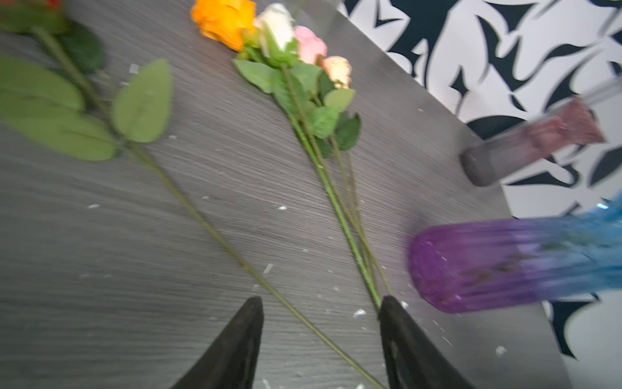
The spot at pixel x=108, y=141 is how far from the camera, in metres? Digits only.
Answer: 0.163
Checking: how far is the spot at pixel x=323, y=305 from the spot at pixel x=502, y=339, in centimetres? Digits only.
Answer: 37.0
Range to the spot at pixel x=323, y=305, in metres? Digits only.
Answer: 0.217
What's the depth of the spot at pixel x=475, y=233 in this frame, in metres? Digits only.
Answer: 0.258
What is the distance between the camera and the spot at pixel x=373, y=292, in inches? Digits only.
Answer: 9.7
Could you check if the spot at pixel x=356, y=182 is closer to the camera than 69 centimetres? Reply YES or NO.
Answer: YES.
